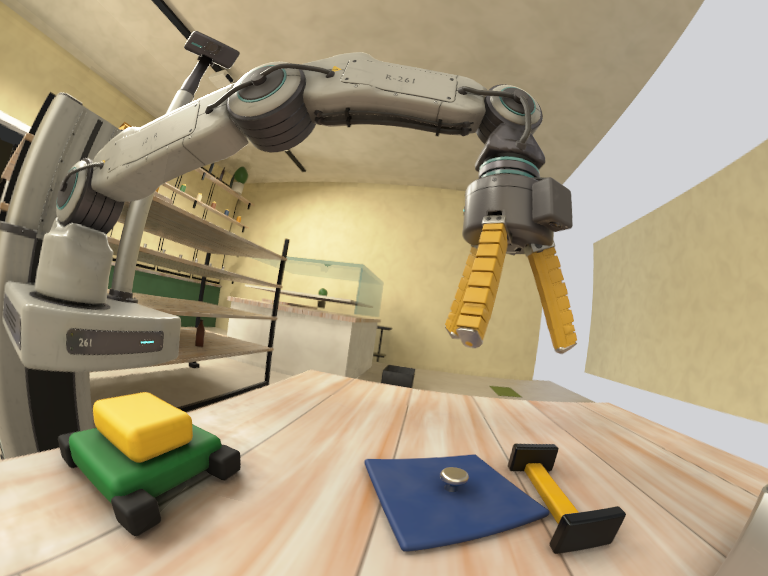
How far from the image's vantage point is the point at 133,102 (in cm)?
309.9

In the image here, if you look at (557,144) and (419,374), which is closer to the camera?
(557,144)

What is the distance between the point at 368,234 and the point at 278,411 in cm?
612.0

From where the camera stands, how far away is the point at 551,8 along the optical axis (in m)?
1.516

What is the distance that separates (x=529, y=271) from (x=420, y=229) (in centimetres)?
253.5

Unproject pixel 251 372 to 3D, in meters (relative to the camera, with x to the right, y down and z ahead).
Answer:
(-1.693, 1.080, 3.372)

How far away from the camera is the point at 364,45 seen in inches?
100.78

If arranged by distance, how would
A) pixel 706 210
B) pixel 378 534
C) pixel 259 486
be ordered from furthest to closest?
pixel 706 210, pixel 259 486, pixel 378 534

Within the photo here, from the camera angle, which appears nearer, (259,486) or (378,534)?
(378,534)

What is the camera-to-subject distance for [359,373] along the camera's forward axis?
14.350ft

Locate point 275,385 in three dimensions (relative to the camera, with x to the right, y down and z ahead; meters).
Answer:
(-0.200, 0.180, 0.495)

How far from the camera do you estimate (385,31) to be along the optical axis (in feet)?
7.611

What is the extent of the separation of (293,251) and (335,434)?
6.645 meters

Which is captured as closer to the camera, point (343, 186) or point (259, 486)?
point (259, 486)

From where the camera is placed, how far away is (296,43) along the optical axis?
252.3 centimetres

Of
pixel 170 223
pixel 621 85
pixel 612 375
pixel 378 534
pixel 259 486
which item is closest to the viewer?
pixel 378 534

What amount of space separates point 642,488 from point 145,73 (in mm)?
5771

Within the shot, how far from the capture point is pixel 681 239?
3.570 metres

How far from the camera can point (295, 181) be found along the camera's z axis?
678.2 centimetres

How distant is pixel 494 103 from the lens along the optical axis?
0.783 feet

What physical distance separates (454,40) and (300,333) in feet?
13.178

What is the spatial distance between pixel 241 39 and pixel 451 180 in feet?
15.435

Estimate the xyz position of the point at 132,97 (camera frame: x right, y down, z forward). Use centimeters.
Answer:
(-442.7, -335.3, 297.9)
